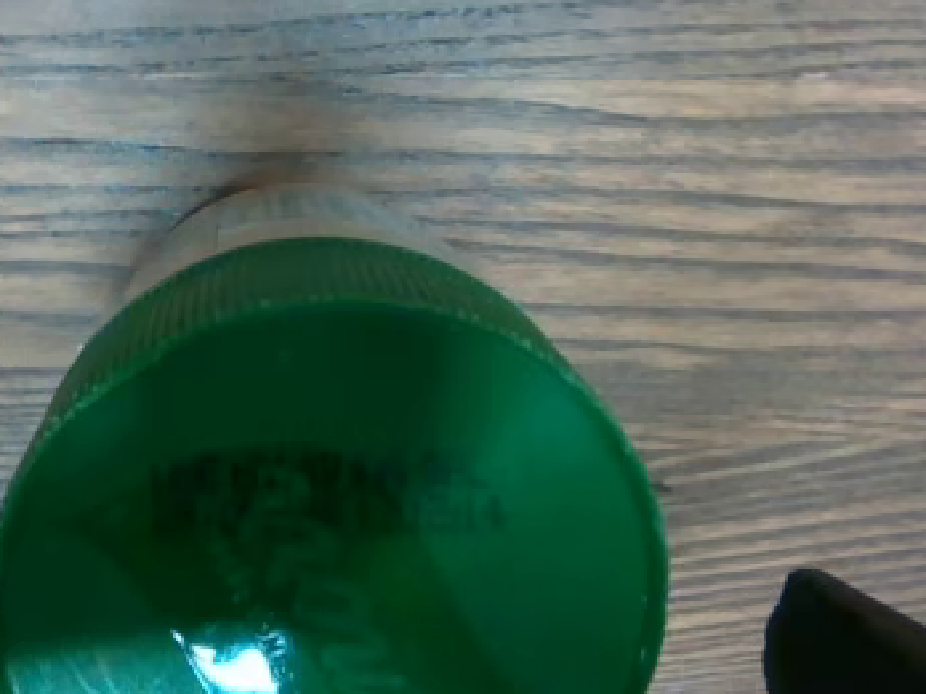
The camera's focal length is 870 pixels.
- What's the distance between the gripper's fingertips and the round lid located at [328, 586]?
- about 19 mm
